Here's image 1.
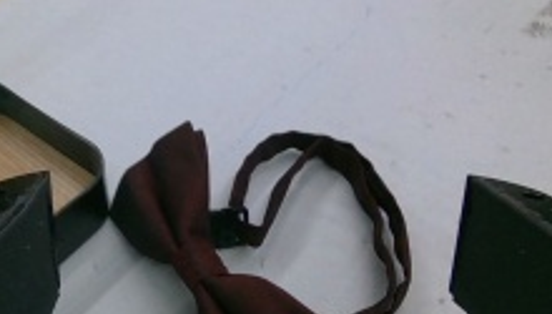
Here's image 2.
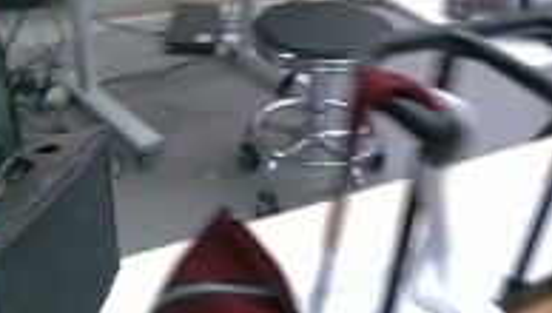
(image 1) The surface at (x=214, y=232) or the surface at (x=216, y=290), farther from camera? the surface at (x=214, y=232)
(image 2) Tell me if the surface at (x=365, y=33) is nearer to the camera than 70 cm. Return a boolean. false
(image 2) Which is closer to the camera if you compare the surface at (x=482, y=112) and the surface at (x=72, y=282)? the surface at (x=72, y=282)
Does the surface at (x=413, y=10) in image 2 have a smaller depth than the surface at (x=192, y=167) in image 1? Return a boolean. false
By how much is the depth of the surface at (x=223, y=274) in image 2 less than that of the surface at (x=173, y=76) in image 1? 8.7 cm
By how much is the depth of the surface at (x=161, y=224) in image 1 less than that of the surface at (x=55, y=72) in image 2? 174.0 cm
